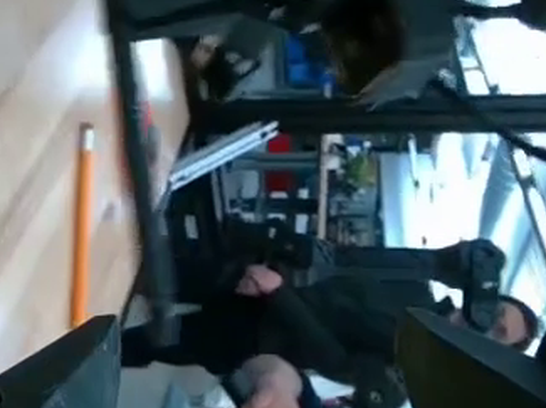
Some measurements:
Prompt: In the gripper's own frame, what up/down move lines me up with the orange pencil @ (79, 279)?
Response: 0.100 m down

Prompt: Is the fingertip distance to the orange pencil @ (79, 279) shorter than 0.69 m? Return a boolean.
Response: true

